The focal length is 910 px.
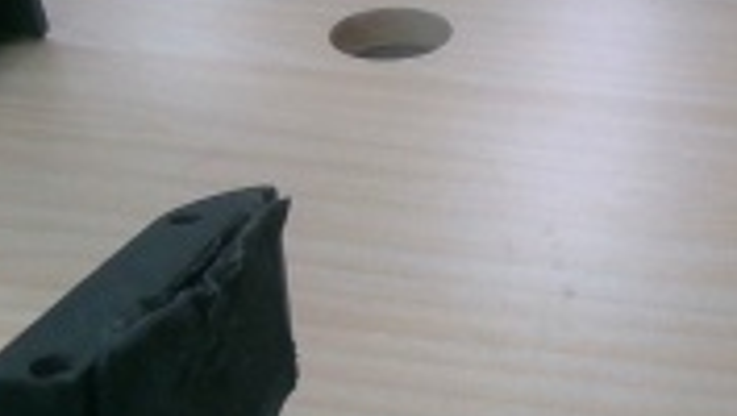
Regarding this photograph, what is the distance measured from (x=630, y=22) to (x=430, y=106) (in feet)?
0.356

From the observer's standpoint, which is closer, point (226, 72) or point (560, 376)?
point (560, 376)

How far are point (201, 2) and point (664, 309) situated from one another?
0.265 meters

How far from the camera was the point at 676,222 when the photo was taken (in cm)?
25.9

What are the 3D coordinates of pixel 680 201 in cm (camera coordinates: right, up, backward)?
(9.6, 0.2, -26.8)

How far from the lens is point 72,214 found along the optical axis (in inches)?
11.51

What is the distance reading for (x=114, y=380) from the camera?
0.228 feet

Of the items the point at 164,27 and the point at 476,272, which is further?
the point at 164,27

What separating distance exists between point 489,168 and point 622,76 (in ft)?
0.266

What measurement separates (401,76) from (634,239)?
126 millimetres

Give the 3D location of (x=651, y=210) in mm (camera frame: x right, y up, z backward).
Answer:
(86, -1, -265)

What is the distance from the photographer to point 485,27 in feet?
1.241

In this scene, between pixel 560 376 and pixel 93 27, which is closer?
pixel 560 376

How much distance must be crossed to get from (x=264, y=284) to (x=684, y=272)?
176 mm

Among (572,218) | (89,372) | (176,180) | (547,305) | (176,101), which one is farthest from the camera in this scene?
(176,101)

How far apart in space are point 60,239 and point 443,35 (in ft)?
0.557

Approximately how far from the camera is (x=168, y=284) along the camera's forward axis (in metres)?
0.080

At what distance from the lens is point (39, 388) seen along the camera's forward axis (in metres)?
0.067

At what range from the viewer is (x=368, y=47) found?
14.90 inches

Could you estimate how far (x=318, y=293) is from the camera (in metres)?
0.250

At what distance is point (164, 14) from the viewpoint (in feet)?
1.335

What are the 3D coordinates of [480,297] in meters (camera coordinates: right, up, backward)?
(0.030, -0.024, -0.241)

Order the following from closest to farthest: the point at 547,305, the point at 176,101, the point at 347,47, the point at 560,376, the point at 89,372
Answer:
1. the point at 89,372
2. the point at 560,376
3. the point at 547,305
4. the point at 176,101
5. the point at 347,47
